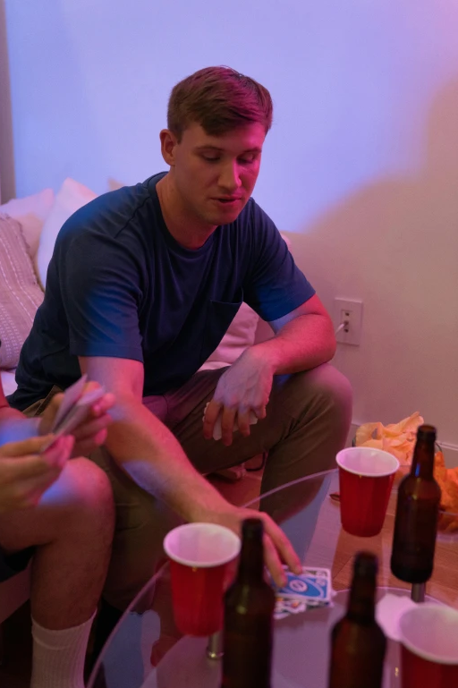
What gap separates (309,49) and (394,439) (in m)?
1.25

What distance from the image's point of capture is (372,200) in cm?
221

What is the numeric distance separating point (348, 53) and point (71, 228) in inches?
47.1

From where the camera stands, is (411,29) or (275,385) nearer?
(275,385)

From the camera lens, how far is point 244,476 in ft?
7.73

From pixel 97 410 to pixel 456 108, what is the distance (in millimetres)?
1570

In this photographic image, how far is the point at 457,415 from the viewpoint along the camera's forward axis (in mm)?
2222

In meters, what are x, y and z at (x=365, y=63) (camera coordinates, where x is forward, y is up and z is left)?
(2.12, 0.86, -0.42)

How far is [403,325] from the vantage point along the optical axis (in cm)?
225

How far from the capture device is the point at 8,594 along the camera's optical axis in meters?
1.29

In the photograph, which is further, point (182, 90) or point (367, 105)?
point (367, 105)

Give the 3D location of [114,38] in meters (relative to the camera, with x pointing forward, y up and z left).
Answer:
(2.56, 1.14, 0.43)

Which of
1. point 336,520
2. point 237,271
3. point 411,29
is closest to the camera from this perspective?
point 336,520

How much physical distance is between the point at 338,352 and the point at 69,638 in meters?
1.45

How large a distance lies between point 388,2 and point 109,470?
63.0 inches

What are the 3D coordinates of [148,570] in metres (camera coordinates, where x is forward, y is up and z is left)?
(1.23, -0.41, 0.14)

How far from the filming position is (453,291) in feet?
7.05

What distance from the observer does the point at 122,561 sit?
1322 mm

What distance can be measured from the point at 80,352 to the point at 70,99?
177 centimetres

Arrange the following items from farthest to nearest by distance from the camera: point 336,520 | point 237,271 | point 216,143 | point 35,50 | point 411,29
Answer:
point 35,50
point 411,29
point 237,271
point 216,143
point 336,520

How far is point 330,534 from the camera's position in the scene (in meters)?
1.15

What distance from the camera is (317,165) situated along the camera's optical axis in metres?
2.28
